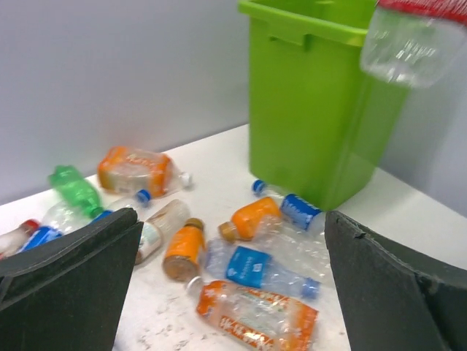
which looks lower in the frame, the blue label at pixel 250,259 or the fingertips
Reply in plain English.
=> The blue label at pixel 250,259 is lower in the frame.
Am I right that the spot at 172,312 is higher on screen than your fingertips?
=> No.
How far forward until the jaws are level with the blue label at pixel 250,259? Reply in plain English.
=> The along-axis distance from the fingertips to the blue label at pixel 250,259 works out to 15.5 cm.
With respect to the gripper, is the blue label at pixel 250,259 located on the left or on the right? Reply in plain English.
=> The blue label at pixel 250,259 lies to the gripper's right.
